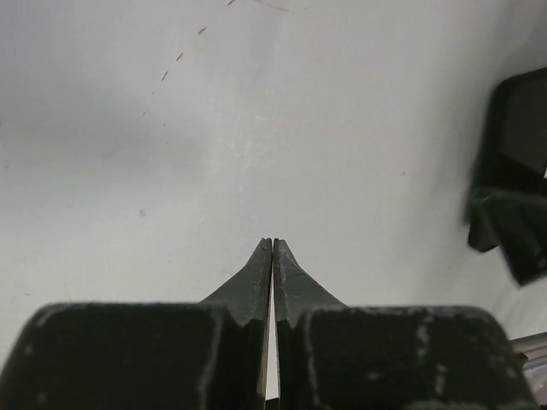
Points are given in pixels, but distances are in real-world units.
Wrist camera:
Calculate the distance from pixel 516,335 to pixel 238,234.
52.0 centimeters.
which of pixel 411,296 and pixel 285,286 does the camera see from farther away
Pixel 411,296.
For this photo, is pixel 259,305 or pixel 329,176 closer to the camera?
Pixel 259,305.
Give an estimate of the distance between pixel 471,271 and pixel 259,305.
35.0 centimeters.
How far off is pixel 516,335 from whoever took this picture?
50.5 centimeters.
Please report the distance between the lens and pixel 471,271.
35.2 centimeters.
